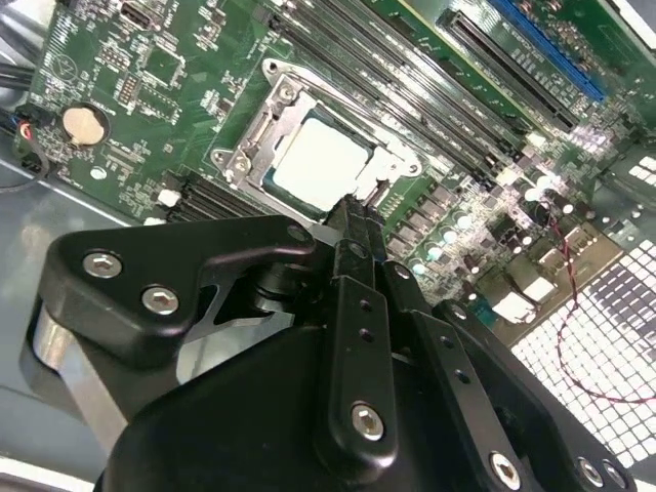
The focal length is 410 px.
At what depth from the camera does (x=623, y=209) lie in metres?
0.23

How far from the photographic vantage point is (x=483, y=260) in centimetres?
26.4

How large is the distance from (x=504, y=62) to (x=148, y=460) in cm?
21.8

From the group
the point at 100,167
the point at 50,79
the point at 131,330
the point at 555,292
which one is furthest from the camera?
the point at 555,292

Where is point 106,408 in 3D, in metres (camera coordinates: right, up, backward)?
(-0.034, -0.026, -0.063)

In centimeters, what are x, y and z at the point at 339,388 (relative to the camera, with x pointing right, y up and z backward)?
(0.2, -2.4, -6.6)

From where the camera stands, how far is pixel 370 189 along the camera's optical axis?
230 millimetres

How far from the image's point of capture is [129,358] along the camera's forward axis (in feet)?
0.22

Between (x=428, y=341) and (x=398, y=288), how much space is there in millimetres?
26

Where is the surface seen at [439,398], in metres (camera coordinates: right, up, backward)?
(0.022, -0.030, -0.078)

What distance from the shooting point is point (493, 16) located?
19.3 cm

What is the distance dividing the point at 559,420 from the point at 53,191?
253mm

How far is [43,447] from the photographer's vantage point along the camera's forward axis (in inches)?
5.01

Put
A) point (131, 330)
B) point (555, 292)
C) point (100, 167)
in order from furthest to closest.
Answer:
1. point (555, 292)
2. point (100, 167)
3. point (131, 330)

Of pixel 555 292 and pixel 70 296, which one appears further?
pixel 555 292

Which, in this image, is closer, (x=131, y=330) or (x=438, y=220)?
(x=131, y=330)

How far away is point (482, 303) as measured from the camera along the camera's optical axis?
0.921 feet

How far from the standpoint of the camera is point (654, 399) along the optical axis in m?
0.18

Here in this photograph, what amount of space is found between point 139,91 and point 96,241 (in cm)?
16.2

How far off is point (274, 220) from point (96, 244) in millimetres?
47

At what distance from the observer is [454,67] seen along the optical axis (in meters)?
0.19

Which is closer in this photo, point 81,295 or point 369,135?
point 81,295

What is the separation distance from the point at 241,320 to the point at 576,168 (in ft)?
0.73
